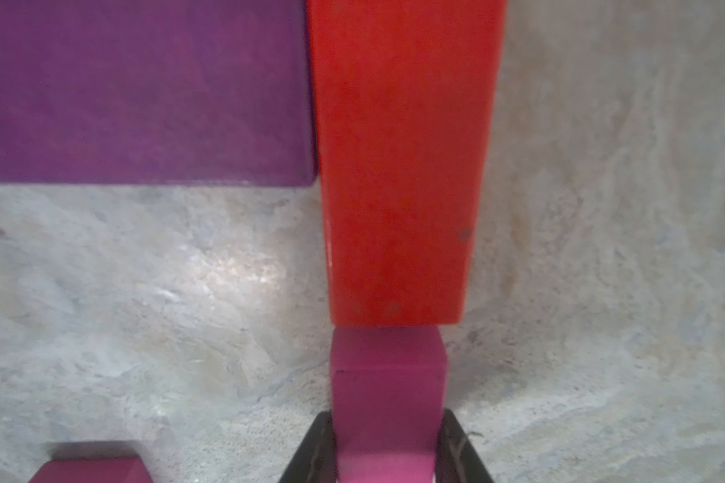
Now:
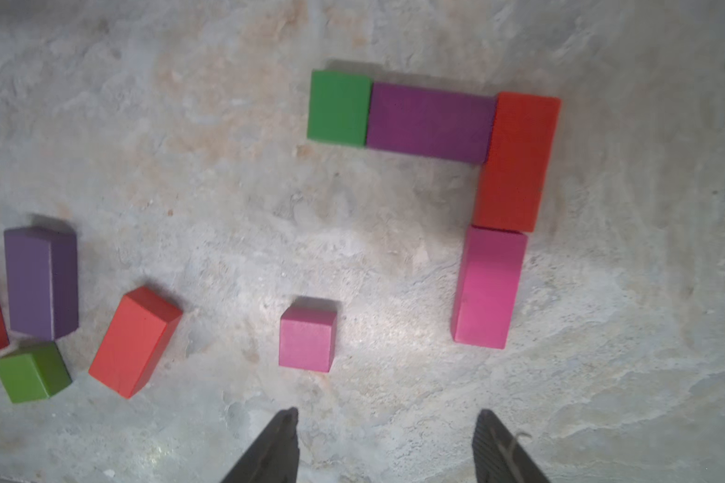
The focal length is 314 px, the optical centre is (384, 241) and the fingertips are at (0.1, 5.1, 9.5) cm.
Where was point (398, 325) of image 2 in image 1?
[252, 455]
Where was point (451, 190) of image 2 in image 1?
[279, 233]
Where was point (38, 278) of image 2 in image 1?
out of view
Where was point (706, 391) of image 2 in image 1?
out of view
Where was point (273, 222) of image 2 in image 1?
out of view
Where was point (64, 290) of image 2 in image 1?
out of view
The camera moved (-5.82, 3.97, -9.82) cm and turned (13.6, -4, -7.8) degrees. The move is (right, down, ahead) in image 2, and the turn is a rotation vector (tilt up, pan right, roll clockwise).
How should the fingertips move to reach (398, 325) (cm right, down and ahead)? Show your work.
Same point in image 1: (252, 455)
Lens distortion: small
With the camera's turn undone = (252, 455) rotated by (-13.6, 4, 7.8) degrees = (214, 552)
Disparity in y = 552 - 325 = 227 px
Pixels from centre = 552 - 241 = 311 px
Depth = (focal length · move down - pixels from centre · move ahead) / disparity = (314 · 3.97 - 311 · (-9.82)) / 227 = (1246.58 - (-3054.02)) / 227 = 4300.6 / 227 = 18.9 cm
Right of the camera ≈ 0.8 cm
Down from the camera ≈ 4.7 cm
Offset = (right, down, depth) - fingertips = (0.8, 4.7, 18.9) - (0.1, 5.1, 9.5) = (0.7, -0.4, 9.4) cm
Is that point where the fingertips would close? no
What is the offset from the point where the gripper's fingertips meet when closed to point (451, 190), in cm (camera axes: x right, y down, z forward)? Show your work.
Same point in image 1: (279, 233)
Lens distortion: small
With the camera's turn undone = (279, 233) rotated by (-13.6, 4, 7.8) degrees = (298, 295)
Disparity in x = 298 - 451 = -153 px
Pixels from centre = 298 - 384 = -86 px
Depth = (focal length · move right - pixels from centre · move ahead) / disparity = (314 · (-5.82) - (-86) · (-9.82)) / (-153) = (-1827.48 - 844.52) / (-153) = -2672 / (-153) = 17.5 cm
Right of the camera ≈ 3.7 cm
Down from the camera ≈ -2.6 cm
Offset = (right, down, depth) - fingertips = (3.7, -2.6, 17.5) - (0.1, 5.1, 9.5) = (3.6, -7.7, 8.0) cm
Is that point where the fingertips would close? no
